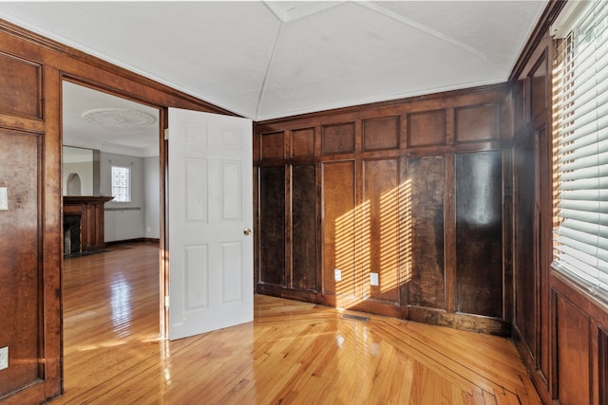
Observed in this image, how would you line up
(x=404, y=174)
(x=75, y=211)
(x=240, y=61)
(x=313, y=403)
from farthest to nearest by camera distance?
1. (x=75, y=211)
2. (x=404, y=174)
3. (x=240, y=61)
4. (x=313, y=403)

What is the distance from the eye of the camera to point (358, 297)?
317cm

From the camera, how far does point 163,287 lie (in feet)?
8.67

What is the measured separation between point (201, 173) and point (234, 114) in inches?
40.3

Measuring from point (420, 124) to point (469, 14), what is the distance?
1128 millimetres

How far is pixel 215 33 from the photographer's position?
2.08m

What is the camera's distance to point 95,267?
5.25 metres

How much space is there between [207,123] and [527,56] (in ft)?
8.36

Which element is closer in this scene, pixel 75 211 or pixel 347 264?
pixel 347 264

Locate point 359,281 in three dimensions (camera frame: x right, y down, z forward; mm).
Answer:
(598, 849, 3168)

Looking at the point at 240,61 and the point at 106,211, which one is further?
the point at 106,211

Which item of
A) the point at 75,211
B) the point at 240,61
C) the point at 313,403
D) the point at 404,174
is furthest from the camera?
the point at 75,211

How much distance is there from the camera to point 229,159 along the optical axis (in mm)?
2873

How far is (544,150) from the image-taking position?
176 cm

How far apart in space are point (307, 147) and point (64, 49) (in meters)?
2.24

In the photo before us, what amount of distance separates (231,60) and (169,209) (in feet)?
4.47

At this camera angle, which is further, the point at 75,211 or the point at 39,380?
the point at 75,211

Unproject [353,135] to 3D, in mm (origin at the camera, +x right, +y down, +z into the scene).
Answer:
(541, -732, 3195)

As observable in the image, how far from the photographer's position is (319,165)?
11.0 ft

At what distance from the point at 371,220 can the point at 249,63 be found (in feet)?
6.25

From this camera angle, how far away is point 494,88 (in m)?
2.59

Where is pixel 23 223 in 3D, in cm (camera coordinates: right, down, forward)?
(-168, 13, 176)

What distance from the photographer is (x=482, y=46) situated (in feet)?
7.11
